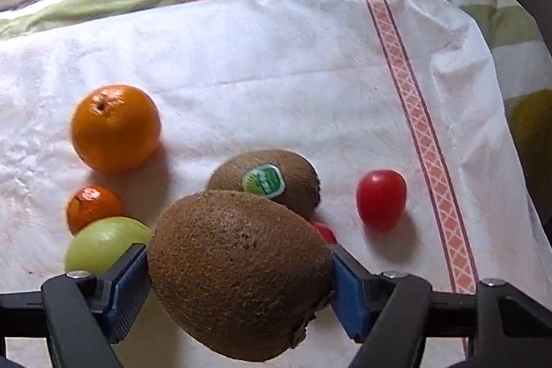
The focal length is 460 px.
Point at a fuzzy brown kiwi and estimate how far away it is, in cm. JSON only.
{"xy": [242, 274], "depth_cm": 10.9}
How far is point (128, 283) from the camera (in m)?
0.109
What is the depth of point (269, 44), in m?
0.360
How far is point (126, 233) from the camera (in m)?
0.227
